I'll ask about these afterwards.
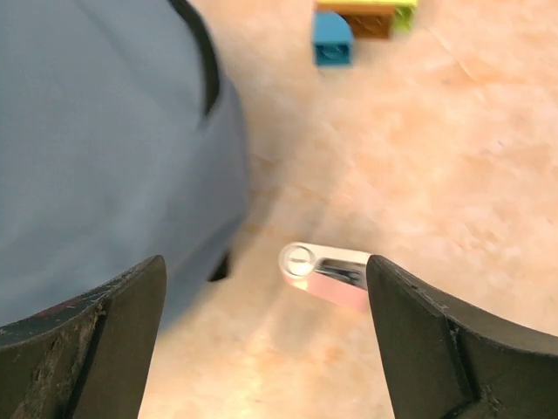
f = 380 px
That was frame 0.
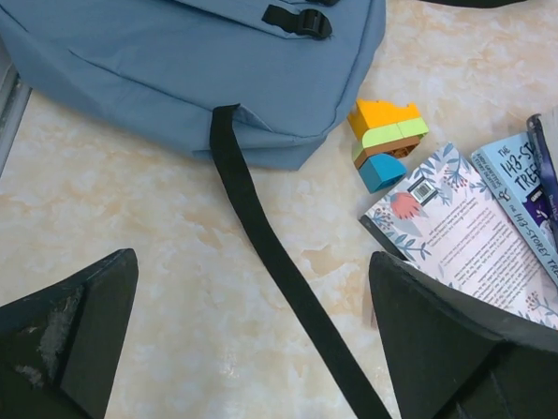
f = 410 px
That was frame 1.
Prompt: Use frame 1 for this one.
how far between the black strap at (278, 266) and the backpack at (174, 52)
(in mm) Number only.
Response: 231

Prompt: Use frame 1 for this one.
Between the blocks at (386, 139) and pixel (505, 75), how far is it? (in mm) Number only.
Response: 226

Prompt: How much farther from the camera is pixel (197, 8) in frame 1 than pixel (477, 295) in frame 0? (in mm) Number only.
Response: 154

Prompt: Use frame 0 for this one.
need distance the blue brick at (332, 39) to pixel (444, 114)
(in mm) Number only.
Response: 106

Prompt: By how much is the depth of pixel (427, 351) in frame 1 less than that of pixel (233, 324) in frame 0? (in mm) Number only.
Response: 184

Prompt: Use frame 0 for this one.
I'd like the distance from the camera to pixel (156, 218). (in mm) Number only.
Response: 224

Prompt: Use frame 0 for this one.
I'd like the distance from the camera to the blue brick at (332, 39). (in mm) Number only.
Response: 295

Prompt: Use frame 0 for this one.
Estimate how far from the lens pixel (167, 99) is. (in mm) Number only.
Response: 224

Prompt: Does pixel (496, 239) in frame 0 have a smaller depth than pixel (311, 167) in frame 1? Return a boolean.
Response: true

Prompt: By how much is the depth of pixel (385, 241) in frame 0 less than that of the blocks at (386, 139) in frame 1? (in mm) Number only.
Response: 145

